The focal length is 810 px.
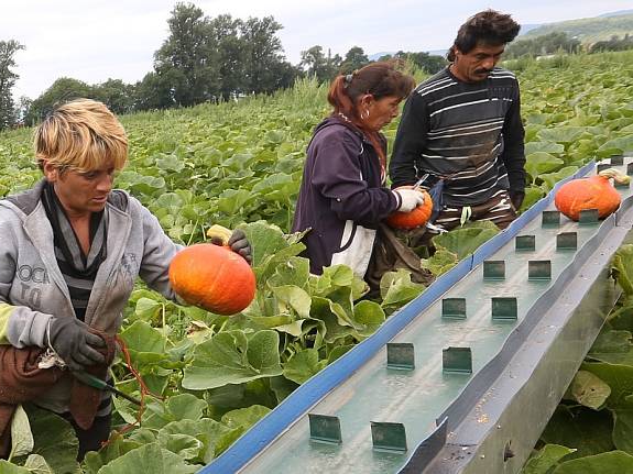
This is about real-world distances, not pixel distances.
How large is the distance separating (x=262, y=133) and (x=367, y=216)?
25.8ft

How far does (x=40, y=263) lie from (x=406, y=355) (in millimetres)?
995

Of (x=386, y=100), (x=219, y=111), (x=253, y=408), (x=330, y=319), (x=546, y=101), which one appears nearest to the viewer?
(x=253, y=408)

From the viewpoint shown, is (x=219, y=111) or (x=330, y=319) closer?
(x=330, y=319)

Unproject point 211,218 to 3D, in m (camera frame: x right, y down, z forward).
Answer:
(-0.68, -0.12, 5.25)

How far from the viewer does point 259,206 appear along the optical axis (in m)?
5.41

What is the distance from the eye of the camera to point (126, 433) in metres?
2.40

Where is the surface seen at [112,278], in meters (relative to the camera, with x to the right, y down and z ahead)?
(-0.53, 0.11, 2.10)

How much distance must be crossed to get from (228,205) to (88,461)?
294cm

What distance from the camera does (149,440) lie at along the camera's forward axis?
2029mm

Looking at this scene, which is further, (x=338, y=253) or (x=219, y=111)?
(x=219, y=111)

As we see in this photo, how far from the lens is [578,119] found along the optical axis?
702 cm

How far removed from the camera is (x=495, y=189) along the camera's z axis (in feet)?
12.8

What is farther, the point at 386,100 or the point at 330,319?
the point at 386,100

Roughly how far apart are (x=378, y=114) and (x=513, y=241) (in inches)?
37.4

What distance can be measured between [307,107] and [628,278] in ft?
49.4

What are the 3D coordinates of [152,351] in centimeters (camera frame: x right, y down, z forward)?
(-55, 38, 267)

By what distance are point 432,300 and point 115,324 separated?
2.85ft

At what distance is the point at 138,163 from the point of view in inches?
349

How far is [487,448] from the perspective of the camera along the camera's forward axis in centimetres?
124

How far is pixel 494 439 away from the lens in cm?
128

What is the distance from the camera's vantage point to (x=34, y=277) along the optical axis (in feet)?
6.53

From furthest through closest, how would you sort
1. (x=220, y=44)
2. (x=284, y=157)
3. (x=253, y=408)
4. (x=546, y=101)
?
(x=220, y=44) → (x=546, y=101) → (x=284, y=157) → (x=253, y=408)
